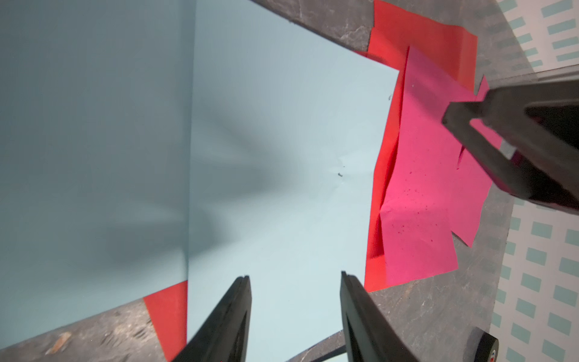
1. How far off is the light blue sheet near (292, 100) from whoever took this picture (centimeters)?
12.7 cm
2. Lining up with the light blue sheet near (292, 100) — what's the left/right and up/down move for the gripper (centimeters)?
0.0 cm right, 7.0 cm up
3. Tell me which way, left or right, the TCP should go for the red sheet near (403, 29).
right
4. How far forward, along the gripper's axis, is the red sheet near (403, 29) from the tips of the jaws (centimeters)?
15.1 cm
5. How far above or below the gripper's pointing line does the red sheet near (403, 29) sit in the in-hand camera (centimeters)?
11.5 cm up
